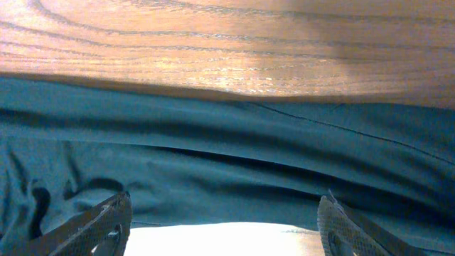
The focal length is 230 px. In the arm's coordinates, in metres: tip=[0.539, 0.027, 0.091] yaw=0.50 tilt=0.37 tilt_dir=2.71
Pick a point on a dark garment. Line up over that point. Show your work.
Dark garment: pixel (214, 162)
Spot straight below the gripper: (253, 154)
Error right in the picture ~ -0.033 m
Error up in the picture ~ -0.010 m
Picture right, in the arm's axes = (cos(yaw), sin(yaw)) = (cos(0.50), sin(0.50)) = (0.878, 0.479)
Picture up, in the arm's axes = (-sin(yaw), cos(yaw)) = (-0.479, 0.878)
Move = error right * picture right + error up * picture up = -0.033 * (0.878, 0.479) + (-0.010) * (-0.479, 0.878) = (-0.024, -0.025) m
Target = tip + move = (0.539, 0.027) + (-0.024, -0.025) = (0.515, 0.002) m
Distance to move = sqrt((-0.024)**2 + (-0.025)**2) = 0.035 m
Already lined up (within 0.02 m)? 0.035 >= 0.02, so no
